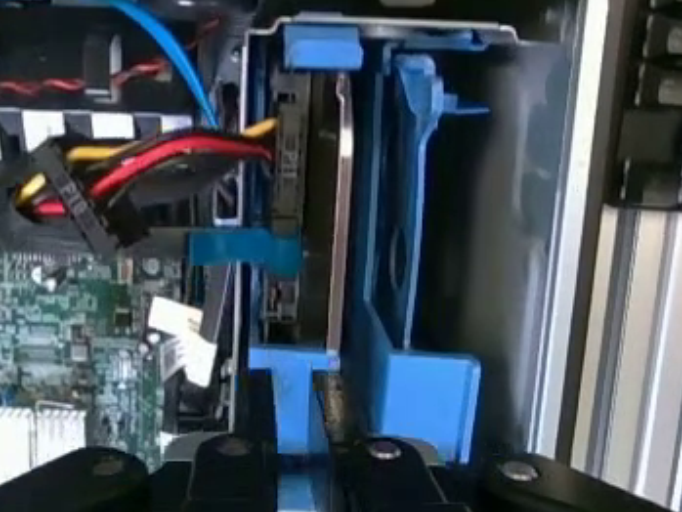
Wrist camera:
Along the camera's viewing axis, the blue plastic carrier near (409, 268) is 20.7 cm out.
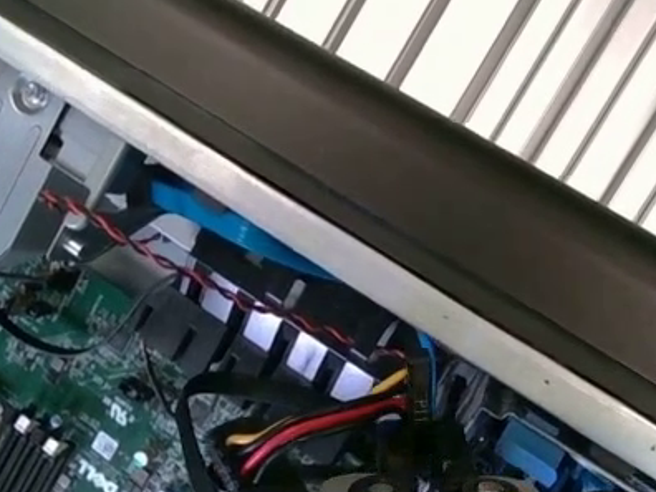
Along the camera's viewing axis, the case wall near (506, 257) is 15.3 cm out.
